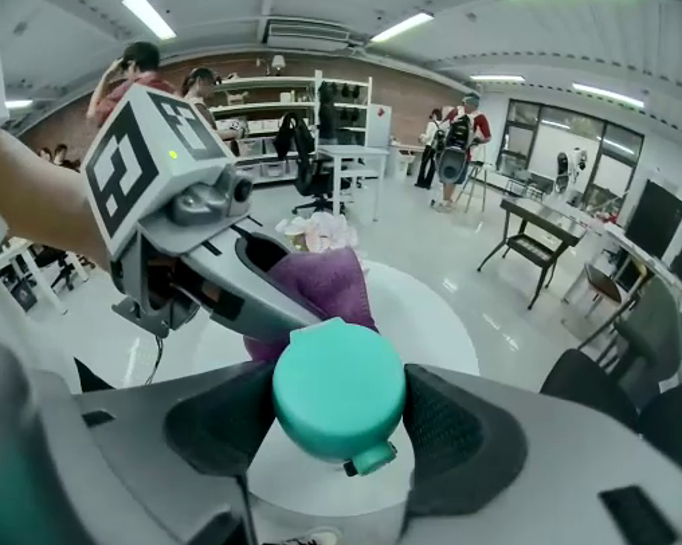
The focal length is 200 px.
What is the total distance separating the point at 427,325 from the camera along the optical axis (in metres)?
0.37

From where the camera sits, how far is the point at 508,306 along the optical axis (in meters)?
1.29

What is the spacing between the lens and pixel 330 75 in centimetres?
303.3

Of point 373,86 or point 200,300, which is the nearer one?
point 200,300

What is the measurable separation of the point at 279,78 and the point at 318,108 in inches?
33.37

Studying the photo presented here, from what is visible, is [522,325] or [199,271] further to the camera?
[522,325]

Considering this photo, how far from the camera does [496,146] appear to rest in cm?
418.6

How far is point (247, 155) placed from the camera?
3112 mm

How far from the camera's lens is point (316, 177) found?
2131 millimetres

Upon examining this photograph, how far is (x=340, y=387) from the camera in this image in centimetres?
7.2

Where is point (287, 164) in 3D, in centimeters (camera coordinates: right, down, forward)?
(-99.3, -201.6, 346.7)

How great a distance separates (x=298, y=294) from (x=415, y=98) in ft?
18.93

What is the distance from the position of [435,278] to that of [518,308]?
2.321 ft

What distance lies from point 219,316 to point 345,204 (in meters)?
2.87

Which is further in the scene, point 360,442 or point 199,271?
point 199,271

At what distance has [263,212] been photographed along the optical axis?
2.54 meters

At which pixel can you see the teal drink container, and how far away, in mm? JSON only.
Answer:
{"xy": [338, 392], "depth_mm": 71}

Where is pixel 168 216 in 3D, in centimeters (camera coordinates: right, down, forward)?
(-9.1, -2.9, 8.7)
